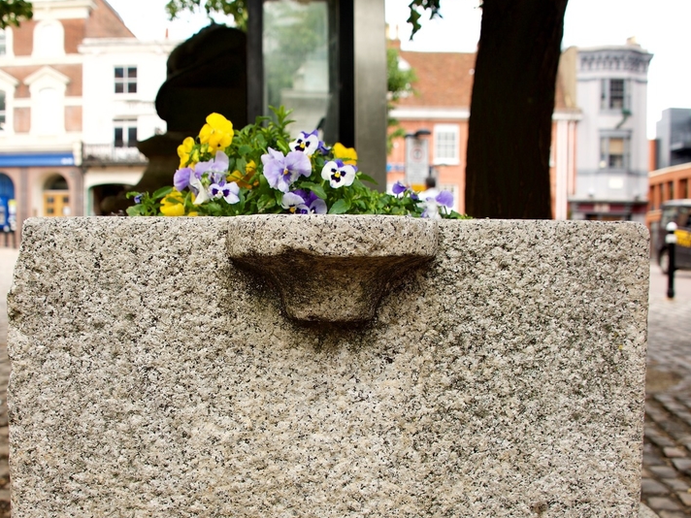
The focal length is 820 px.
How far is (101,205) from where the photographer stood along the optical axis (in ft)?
17.6

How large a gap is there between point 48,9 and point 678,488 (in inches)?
1536

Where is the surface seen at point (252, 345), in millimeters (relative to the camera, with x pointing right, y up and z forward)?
(-152, -142, 1326)

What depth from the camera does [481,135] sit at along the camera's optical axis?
503 cm

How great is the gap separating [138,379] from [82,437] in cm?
13

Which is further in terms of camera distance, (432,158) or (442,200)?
(432,158)

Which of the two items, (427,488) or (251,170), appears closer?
(427,488)

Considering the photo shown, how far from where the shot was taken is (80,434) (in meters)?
1.30

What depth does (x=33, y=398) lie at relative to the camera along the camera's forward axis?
1310 mm

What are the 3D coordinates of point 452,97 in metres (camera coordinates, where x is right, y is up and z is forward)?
(5.18, 7.82, 40.56)

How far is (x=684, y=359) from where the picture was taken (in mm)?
7041

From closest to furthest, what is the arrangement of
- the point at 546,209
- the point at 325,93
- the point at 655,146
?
the point at 546,209 < the point at 325,93 < the point at 655,146

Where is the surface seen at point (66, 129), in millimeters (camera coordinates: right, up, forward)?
(-12647, 5860, 36882)

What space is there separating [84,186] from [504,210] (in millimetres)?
34436

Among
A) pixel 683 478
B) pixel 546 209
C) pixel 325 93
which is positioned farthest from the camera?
pixel 325 93

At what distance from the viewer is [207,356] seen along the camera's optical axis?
4.32ft

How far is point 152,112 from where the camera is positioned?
122 ft

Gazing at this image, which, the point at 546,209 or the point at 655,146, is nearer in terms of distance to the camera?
the point at 546,209

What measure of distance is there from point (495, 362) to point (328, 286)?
31 cm

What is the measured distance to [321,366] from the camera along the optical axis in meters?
1.33

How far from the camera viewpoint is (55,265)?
1.32m

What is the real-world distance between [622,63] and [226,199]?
42.4 m

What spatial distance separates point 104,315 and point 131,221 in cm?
16
